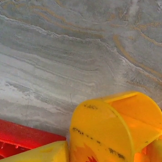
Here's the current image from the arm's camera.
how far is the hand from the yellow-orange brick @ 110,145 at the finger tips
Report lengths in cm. roughly 2.0cm
